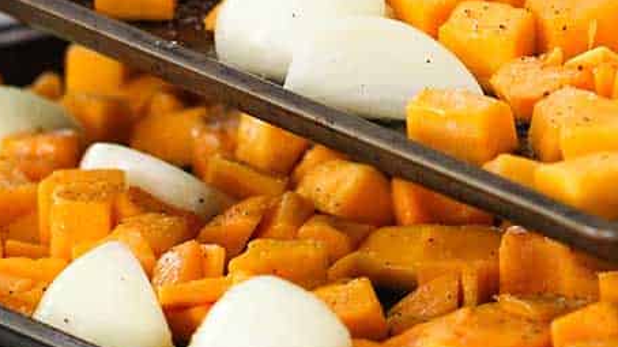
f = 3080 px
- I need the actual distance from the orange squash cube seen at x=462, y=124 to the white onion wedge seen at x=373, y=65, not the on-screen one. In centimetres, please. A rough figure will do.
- approx 6 cm
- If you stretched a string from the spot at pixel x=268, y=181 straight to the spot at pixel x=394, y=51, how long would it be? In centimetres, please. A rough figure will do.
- That's roughly 9 cm.
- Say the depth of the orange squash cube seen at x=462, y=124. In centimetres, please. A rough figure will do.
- 109 cm.
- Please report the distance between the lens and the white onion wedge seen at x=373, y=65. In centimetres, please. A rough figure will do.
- Depth: 113 cm.
